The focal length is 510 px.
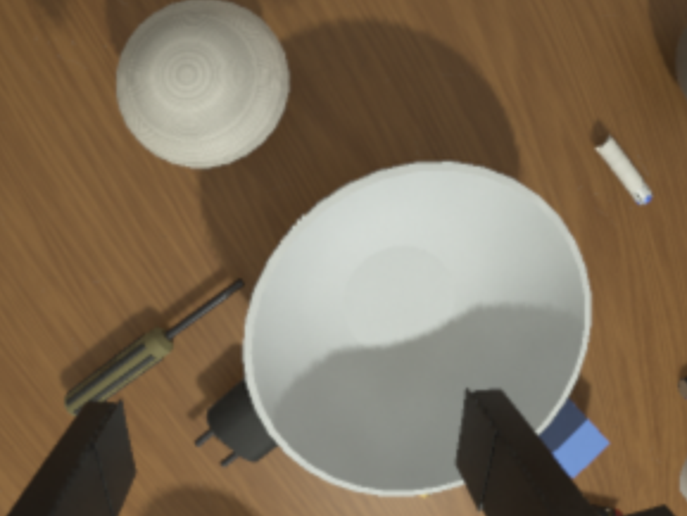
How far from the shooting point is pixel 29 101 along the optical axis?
20.3 centimetres

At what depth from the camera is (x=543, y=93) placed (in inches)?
9.13

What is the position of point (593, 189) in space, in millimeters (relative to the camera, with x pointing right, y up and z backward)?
(134, 38, -248)

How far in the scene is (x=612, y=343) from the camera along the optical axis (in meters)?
0.27

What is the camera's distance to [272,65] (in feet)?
0.55

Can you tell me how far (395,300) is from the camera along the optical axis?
24.6cm

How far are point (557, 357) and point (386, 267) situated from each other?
9.1 centimetres

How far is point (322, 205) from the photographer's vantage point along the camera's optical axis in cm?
17.2

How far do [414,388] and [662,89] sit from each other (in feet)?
0.71

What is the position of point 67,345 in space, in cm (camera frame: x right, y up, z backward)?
(-14.5, -4.6, -23.6)

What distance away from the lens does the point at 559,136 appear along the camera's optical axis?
9.38 inches

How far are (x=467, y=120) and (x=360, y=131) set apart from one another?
2.05 inches

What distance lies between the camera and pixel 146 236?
227mm

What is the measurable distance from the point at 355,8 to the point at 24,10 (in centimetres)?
15.9
